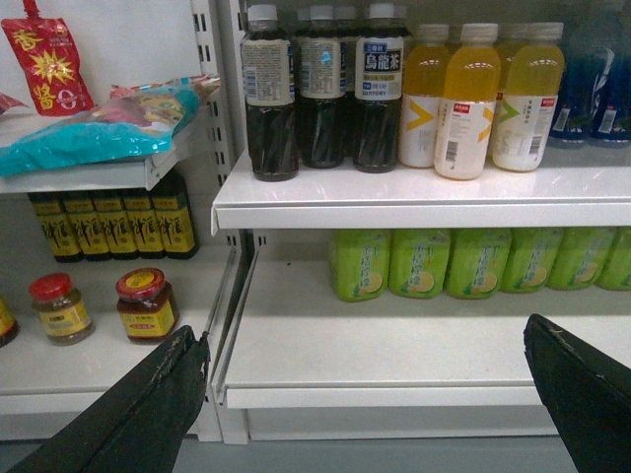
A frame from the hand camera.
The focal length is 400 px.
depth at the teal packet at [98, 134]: 425 mm.
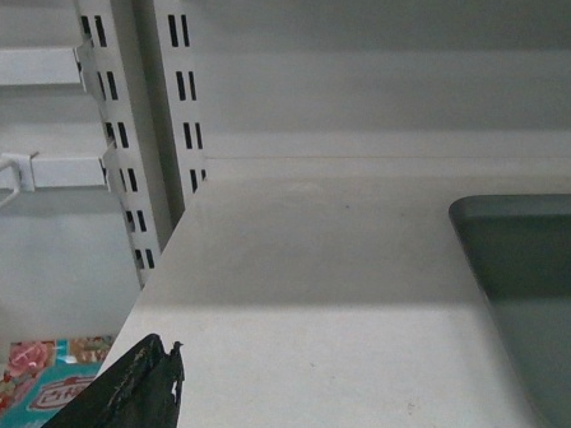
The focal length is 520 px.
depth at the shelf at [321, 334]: 317 mm.
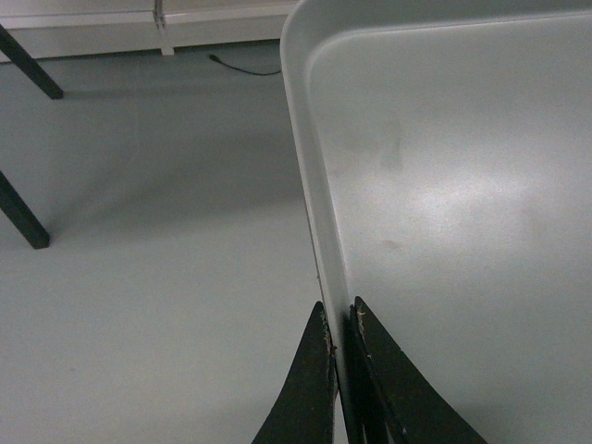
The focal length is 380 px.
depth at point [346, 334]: 87 mm.
